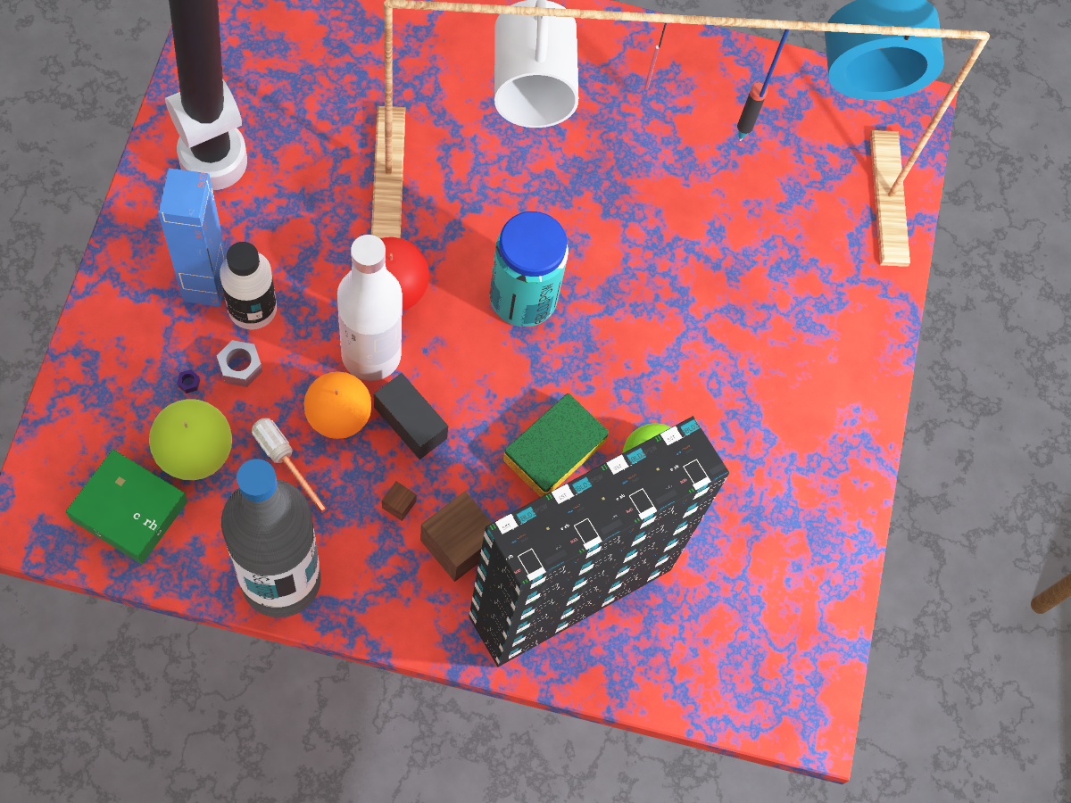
the surface at [938, 260] to the surface at [455, 525] straight line (metres)	1.45
camera depth of the box at pixel [127, 506] (metres)	1.52
point-to-point distance the nut at pixel [186, 376]–the jar at pixel [528, 269] (metres)	0.36
